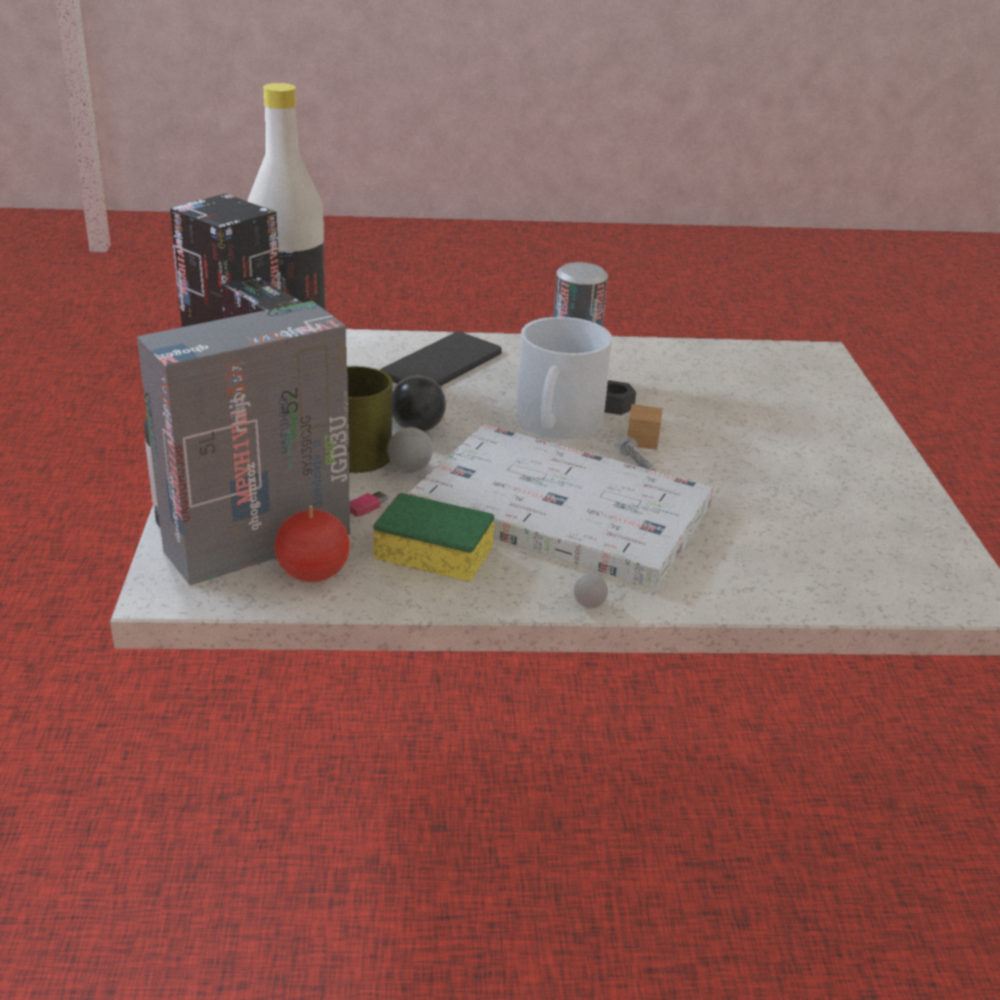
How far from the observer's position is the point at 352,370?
1.141 m

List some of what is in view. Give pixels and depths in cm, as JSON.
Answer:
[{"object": "nut", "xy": [619, 397], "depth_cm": 124.2}, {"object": "sponge", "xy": [433, 536], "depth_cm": 97.7}]

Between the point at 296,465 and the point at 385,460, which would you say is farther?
the point at 385,460

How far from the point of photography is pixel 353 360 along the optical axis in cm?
133.2

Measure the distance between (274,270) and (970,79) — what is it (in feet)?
10.072

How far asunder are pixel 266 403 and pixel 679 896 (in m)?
0.909

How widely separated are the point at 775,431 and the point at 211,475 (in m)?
0.602

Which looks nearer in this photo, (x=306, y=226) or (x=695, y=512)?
(x=695, y=512)

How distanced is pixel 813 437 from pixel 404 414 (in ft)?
1.390

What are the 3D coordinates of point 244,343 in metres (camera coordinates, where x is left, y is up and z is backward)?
(0.192, 0.118, -0.894)

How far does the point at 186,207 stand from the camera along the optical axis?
1098 mm

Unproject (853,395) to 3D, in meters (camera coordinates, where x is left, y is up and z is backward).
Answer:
(-0.392, 0.116, -1.321)

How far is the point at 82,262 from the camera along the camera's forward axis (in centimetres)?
319.0

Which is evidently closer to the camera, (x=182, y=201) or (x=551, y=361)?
(x=551, y=361)

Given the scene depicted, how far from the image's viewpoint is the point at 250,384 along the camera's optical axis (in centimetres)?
90.6

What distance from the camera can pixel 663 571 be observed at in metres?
0.996

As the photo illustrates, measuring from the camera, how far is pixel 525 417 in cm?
121.0

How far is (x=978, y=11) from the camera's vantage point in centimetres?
342.9
